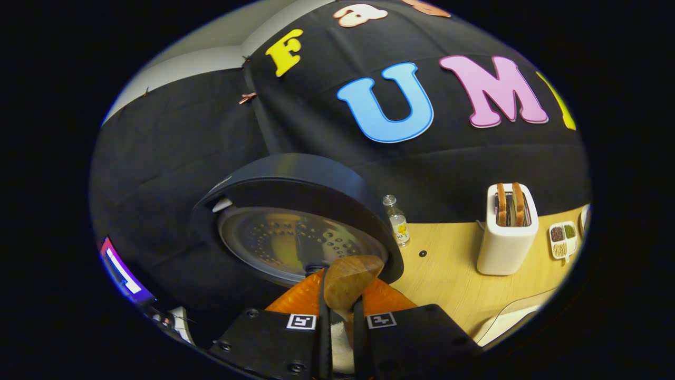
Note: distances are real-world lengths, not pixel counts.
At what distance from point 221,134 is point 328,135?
0.637 metres

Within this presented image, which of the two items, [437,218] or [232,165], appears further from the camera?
[232,165]

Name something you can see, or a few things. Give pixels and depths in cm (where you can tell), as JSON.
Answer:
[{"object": "holder", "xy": [505, 232]}, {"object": "spoon", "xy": [345, 283], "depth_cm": 8.1}, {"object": "small bottle", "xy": [397, 220], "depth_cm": 46.4}, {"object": "lid", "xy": [301, 247]}]

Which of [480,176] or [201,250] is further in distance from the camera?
[201,250]

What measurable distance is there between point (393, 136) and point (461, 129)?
0.236 metres

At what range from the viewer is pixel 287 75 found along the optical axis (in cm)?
53.7

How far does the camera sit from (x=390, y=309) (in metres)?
0.069

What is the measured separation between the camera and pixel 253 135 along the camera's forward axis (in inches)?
31.44

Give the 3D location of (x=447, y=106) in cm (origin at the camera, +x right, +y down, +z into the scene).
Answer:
(32.9, -30.0, 36.2)

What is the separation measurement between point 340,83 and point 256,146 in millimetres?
578

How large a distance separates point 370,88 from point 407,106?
143 mm

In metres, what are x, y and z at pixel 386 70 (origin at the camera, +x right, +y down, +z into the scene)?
(0.156, -0.452, 0.389)

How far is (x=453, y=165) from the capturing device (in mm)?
448

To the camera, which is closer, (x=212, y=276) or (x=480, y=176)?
(x=480, y=176)

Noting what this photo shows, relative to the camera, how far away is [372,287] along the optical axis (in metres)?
0.097

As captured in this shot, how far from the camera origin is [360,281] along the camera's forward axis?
83 millimetres

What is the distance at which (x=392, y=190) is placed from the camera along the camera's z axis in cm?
60.6

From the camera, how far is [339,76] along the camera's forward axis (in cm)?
46.3
